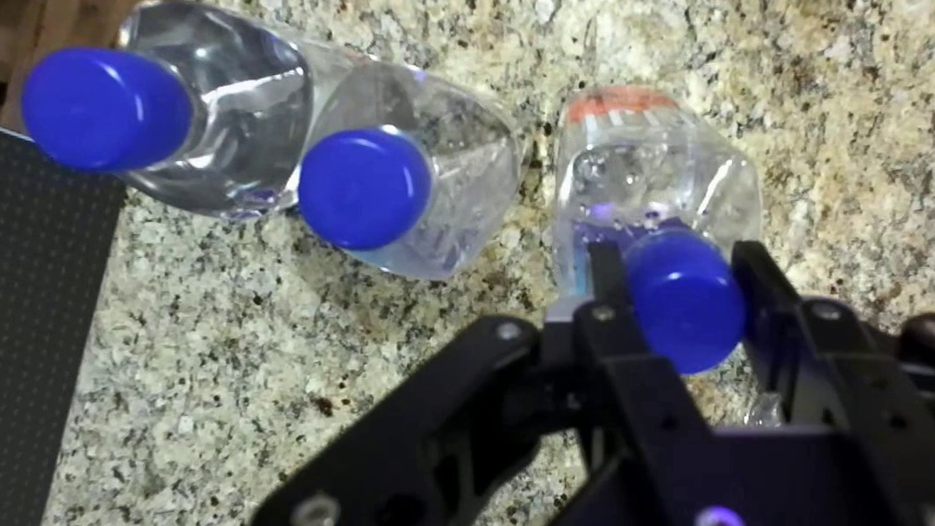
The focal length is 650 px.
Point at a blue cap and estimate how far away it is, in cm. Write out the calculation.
Position in the image: (106, 104)
Endpoints: (106, 49), (106, 171)
Size in pixels = 171 - 49 = 122 px
Physical size ≈ 2.9 cm
Distance = focal length * physical size / size in pixels = 650 * 2.9 / 122 = 15.5 cm
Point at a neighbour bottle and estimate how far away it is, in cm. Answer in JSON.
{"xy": [370, 182], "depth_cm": 15.0}
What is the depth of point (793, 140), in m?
0.335
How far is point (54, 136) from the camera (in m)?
0.152
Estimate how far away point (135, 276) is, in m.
0.345
